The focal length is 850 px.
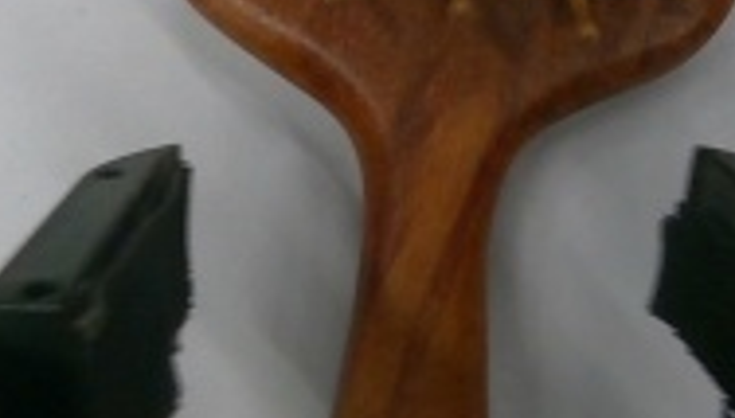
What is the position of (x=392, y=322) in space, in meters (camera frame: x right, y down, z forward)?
(0.003, 0.014, 0.105)

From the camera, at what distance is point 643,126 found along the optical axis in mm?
132

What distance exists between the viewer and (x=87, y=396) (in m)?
0.066

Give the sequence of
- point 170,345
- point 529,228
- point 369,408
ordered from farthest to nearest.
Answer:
point 529,228 > point 369,408 > point 170,345

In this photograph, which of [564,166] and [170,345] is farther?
[564,166]

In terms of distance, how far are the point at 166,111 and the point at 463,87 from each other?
0.045 metres

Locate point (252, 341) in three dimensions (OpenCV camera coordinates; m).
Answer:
(-0.017, 0.020, 0.128)

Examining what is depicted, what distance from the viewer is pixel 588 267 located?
0.132m

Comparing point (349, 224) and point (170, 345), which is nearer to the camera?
point (170, 345)

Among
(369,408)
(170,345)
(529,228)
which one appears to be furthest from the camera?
(529,228)

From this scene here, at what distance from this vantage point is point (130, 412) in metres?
0.076

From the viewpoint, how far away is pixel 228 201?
0.417ft

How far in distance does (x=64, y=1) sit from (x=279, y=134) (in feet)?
0.124

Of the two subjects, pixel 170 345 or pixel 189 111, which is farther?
pixel 189 111

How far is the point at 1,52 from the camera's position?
12.4cm

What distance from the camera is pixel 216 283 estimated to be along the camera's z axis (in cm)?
12.7

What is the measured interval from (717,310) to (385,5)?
0.049 m

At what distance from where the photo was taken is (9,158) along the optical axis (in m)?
0.124

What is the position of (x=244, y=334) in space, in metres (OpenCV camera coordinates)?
(-0.019, 0.019, 0.128)

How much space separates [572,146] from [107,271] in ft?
0.267

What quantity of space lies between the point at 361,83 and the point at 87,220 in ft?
0.142

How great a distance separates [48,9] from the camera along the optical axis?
0.407ft

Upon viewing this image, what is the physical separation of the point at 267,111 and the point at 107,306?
0.062m
